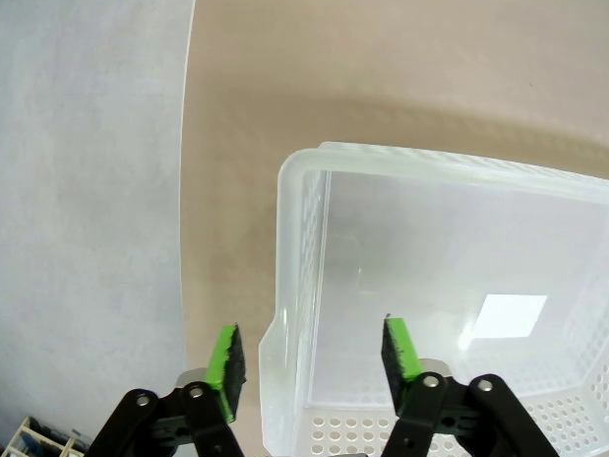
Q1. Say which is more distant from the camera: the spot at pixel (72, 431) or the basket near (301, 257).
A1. The spot at pixel (72, 431) lies farther out.

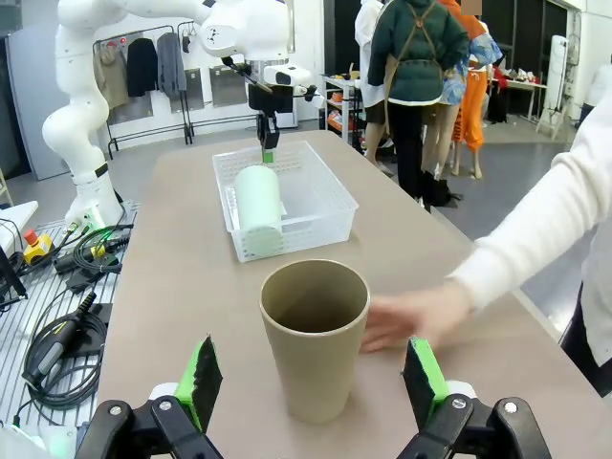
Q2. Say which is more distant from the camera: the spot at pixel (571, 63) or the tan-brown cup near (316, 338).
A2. The spot at pixel (571, 63) lies farther out.

